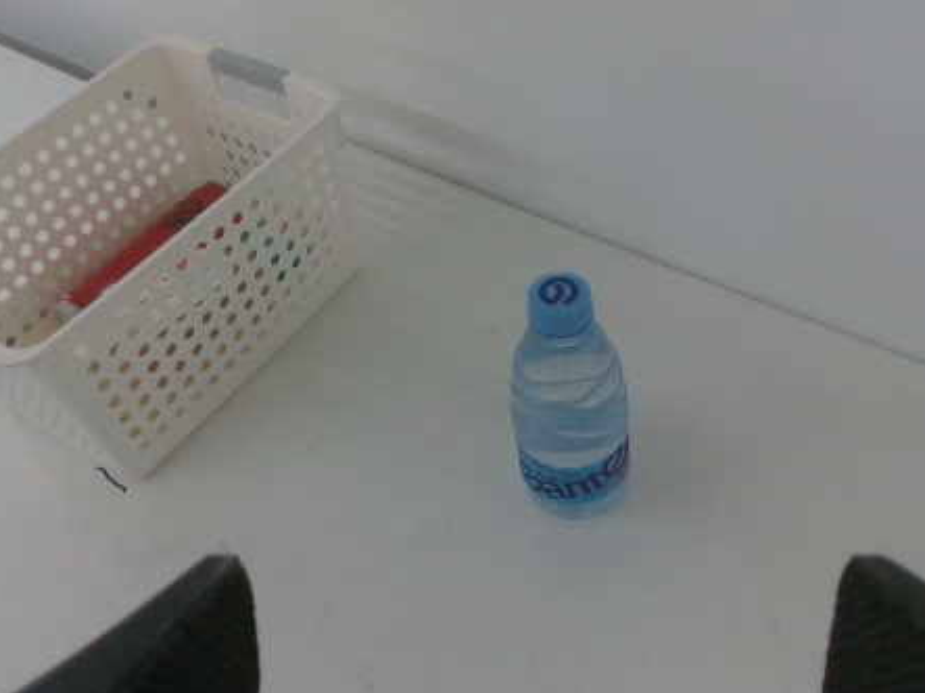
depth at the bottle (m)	0.472
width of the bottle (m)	0.059
